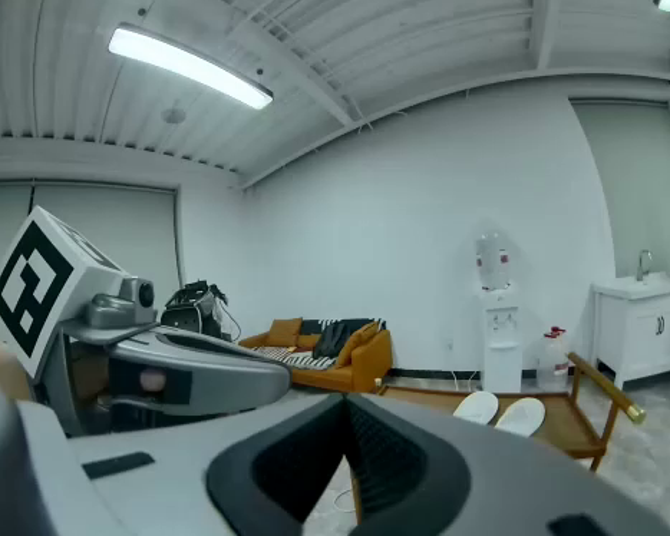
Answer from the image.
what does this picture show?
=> a gripper's view of a plain white room with an orange sofa, a water dispenser, a sink and a second device carrying a black and white marker.
Find the distance between the spot at x=520, y=326 and the camera. In meters, please. Digits only.
=> 1.23
Distance from camera to the spot at x=380, y=267 minus distance to the spot at x=534, y=293: what is it (meters)? Digits only.
=> 0.77
How far back from the lens is the point at x=521, y=417 (meters)? Digits only.
=> 0.37
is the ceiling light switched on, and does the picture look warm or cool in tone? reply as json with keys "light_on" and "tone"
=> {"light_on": true, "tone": "cool"}
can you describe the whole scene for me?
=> it's a wide-angle view of a white-walled room with a ridged ceiling, and a dark-tipped gripper takes up the bottom of the frame. an orange sofa with cushions and striped fabric sits against the far wall, with a water dispenser and a white sink cabinet off to the right. on the left there's another grey device with a black and white marker cube on it, and a brown table-like piece with two white oval items on it is in front of the dispenser.
